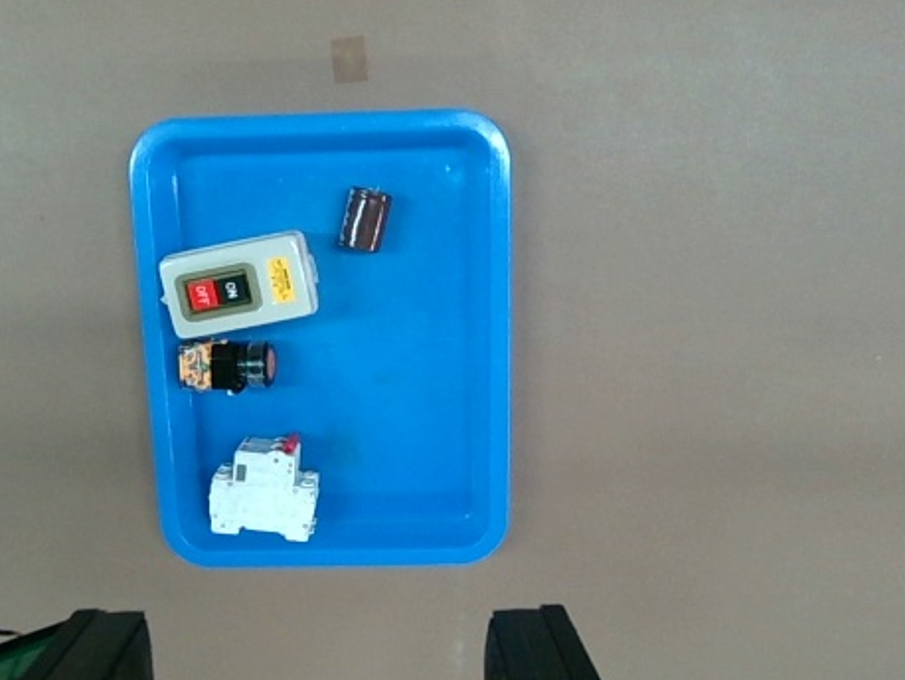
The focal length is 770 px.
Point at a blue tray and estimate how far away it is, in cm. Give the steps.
Location: (394, 380)
Opposite edges: (319, 114), (326, 563)
Span in pixels = √((326 - 319)² + (563 - 114)²) = 449 px
Physical span ≈ 32.9 cm
Depth = focal length · physical span / span in pixels = 770 · 32.9 / 449 = 56.4 cm
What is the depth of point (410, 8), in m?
0.526
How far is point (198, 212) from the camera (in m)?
0.560
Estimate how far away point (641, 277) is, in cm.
56.1
